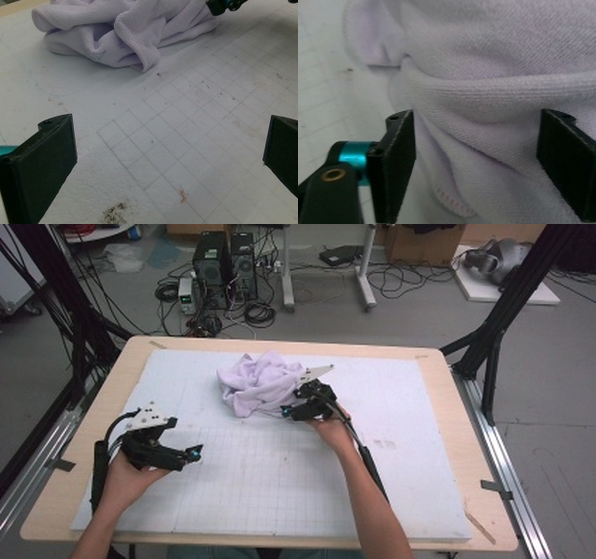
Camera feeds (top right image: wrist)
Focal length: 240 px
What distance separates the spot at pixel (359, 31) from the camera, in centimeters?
16.8
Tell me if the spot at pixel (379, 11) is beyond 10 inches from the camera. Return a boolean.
False
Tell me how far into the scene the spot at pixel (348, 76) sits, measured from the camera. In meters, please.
0.175
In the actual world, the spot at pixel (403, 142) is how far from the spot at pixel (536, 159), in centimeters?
5.4
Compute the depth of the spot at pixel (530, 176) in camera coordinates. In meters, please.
0.101
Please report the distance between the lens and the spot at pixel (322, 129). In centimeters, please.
15.1
